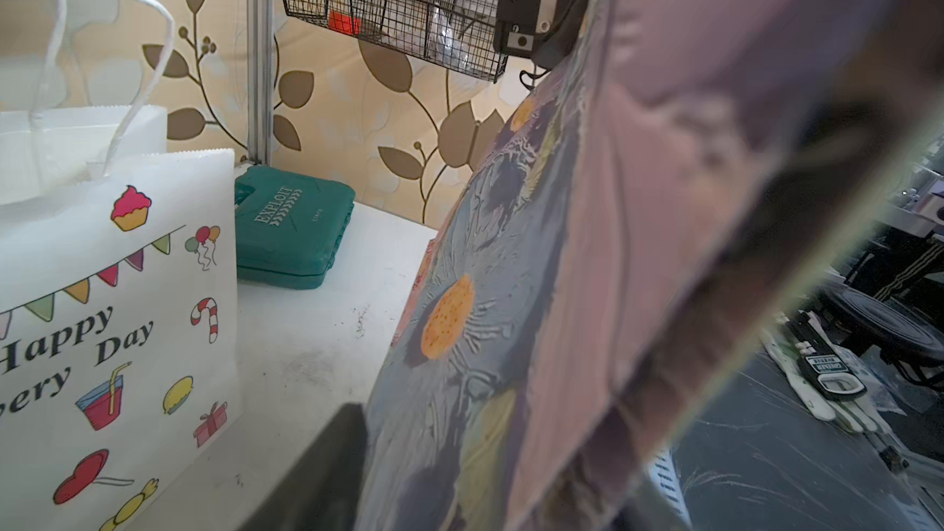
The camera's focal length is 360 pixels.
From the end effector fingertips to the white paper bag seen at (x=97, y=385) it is 26.0 cm.
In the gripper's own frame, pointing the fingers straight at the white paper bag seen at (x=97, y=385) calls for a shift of 22.5 cm to the left and 9.6 cm down.
